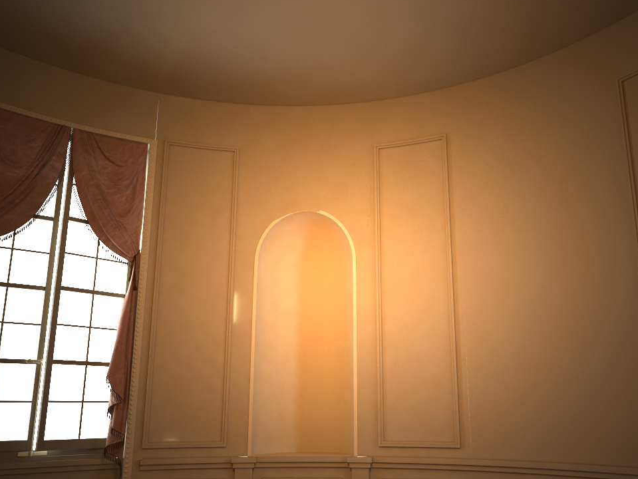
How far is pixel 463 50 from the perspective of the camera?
506cm

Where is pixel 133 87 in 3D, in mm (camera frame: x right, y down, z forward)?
(-1756, -1438, 5777)

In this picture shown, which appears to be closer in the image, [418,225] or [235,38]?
[235,38]

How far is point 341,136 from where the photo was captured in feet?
19.3

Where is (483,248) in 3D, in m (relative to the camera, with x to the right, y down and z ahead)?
(1.43, 0.08, 5.06)

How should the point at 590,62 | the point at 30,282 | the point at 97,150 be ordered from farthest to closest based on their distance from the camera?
the point at 97,150 → the point at 30,282 → the point at 590,62

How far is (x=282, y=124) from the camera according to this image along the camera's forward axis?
5.99 m

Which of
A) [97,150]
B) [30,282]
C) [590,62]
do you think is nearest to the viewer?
[590,62]

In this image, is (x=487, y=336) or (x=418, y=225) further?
(x=418, y=225)

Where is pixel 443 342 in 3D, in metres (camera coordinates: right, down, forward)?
(1.08, 0.89, 5.03)

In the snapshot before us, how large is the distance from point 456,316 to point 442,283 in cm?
33

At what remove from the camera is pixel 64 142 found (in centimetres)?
535

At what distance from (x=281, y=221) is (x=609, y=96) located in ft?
10.00

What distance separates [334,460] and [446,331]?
148 centimetres

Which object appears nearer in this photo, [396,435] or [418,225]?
[396,435]

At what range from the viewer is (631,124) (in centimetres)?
439

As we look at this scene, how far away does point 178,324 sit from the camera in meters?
5.33

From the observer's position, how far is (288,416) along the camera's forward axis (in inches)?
220

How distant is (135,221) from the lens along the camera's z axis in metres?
5.47

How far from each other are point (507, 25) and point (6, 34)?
13.3 ft

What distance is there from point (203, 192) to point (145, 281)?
1.01m

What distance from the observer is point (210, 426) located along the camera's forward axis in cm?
514

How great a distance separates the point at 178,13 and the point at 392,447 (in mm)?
3925
